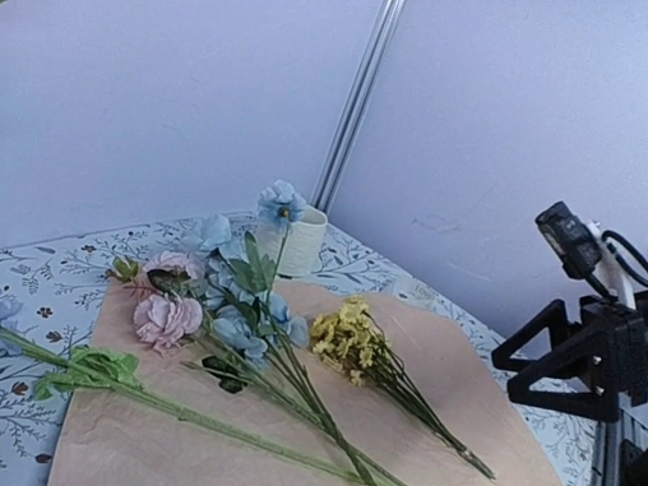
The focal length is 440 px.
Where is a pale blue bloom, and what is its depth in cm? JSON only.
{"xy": [282, 206], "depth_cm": 51.2}
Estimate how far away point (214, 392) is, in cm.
39.1
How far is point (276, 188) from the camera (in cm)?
50.6
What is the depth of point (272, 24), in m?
0.57
